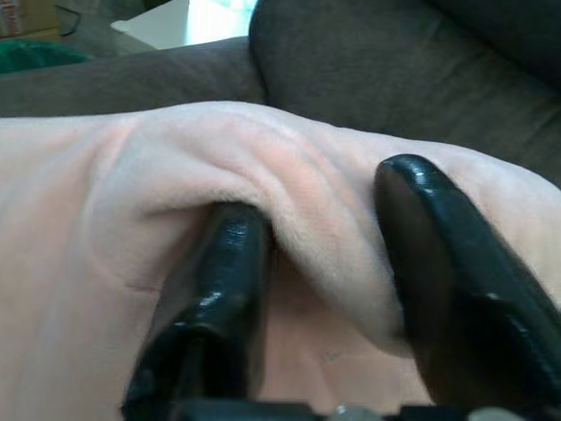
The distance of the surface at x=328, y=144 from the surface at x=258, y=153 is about 24 millimeters.
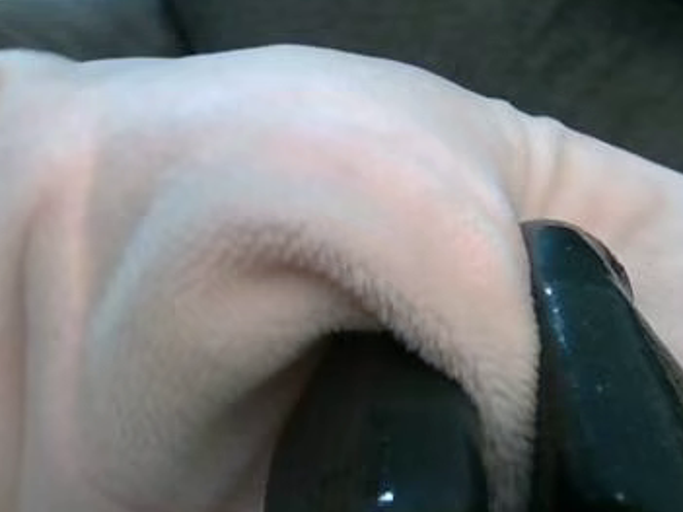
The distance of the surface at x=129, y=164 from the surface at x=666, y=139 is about 404 millimeters.
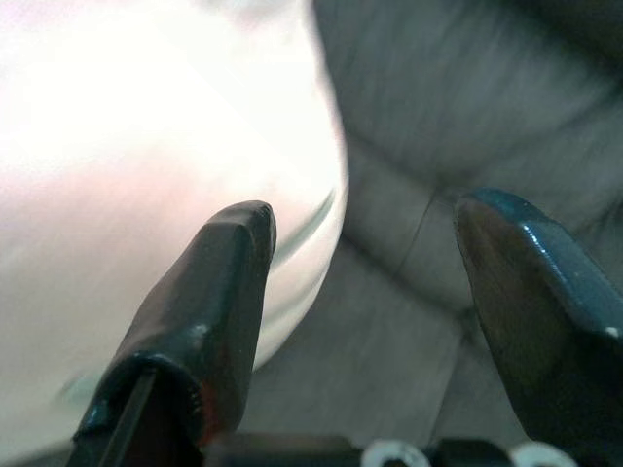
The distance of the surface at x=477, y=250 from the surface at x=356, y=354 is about 379 millimeters.
